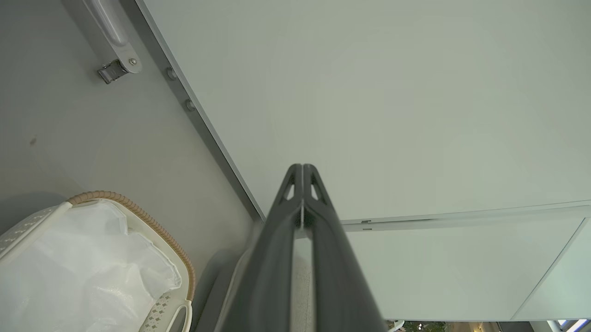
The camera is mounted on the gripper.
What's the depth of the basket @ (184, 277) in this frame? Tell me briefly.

Depth: 0.443 m.

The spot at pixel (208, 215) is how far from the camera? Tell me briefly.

Somewhere near 0.717 m.

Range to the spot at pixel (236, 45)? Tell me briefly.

It's about 0.528 m away.

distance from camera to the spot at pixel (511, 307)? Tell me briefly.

About 1.040 m.

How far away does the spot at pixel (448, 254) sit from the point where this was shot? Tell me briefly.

That's 0.871 m.

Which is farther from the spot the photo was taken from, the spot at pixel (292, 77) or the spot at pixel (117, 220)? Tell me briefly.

The spot at pixel (292, 77) is more distant.

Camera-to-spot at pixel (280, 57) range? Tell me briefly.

Approximately 0.529 m.

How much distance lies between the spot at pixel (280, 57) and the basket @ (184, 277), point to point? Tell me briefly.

0.520 m

